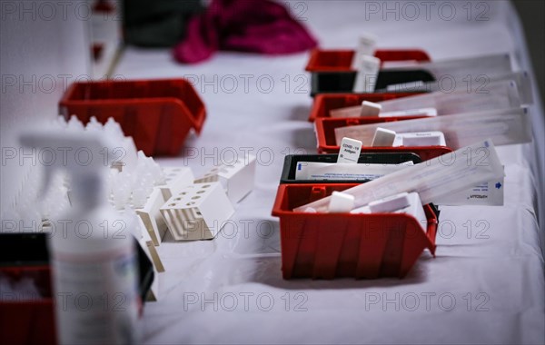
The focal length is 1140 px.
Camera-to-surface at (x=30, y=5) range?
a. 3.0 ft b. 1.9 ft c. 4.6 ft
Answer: c
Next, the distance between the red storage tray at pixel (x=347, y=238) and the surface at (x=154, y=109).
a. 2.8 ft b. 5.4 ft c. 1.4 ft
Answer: c
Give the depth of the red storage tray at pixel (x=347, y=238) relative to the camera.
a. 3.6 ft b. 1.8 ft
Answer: a
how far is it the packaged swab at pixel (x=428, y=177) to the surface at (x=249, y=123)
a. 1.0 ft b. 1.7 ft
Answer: b
